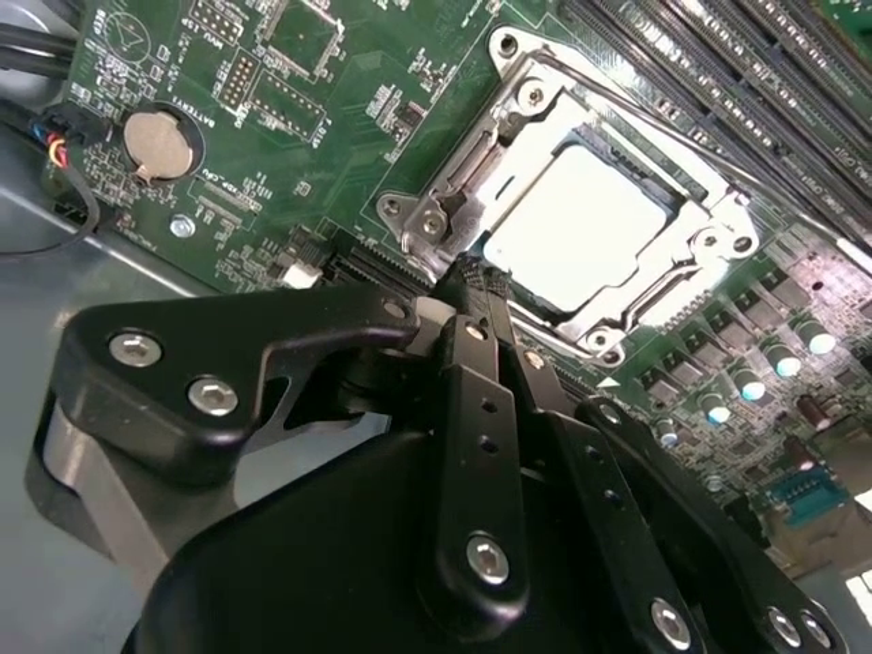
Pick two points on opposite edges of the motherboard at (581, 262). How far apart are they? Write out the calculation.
Actual size ≈ 22.1 cm
Endpoints: (170, 262), (854, 262)
Size in pixels = 854 - 170 = 684 px
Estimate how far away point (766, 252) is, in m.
0.168
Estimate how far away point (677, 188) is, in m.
0.151
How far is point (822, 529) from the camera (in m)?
0.212
